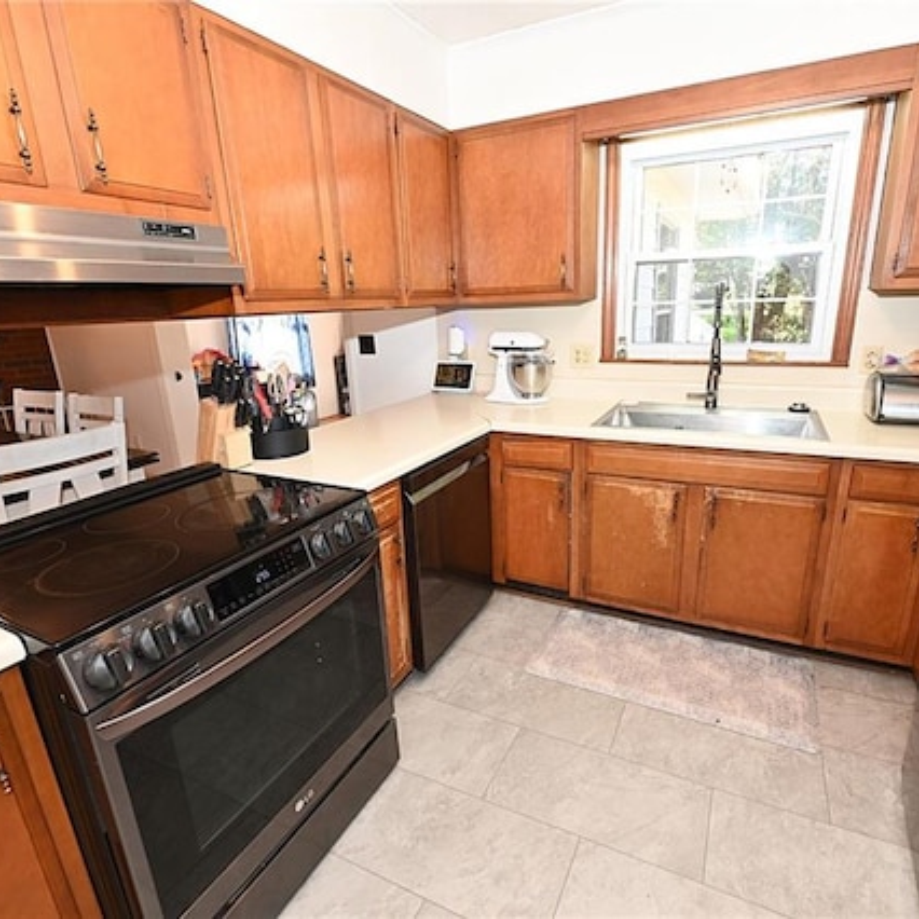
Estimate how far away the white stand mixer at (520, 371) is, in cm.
264.8
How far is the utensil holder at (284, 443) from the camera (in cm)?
186.4
